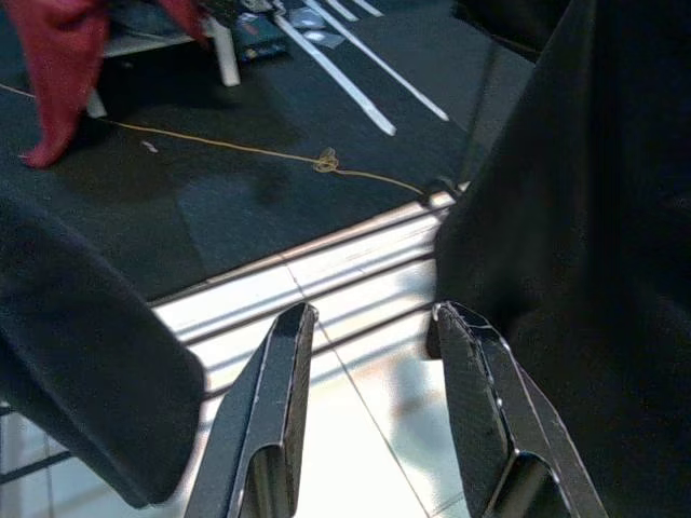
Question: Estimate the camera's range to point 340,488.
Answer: About 765 mm

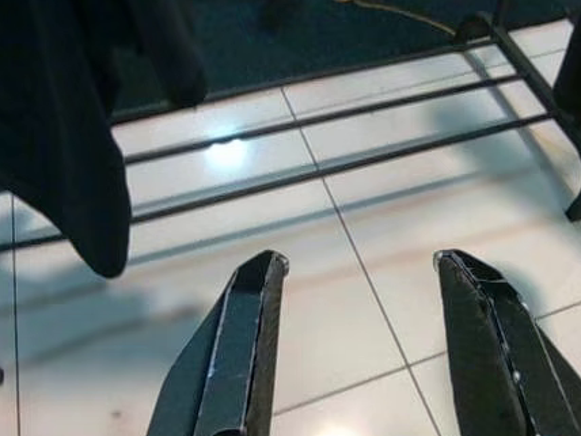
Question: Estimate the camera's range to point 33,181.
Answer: About 609 mm

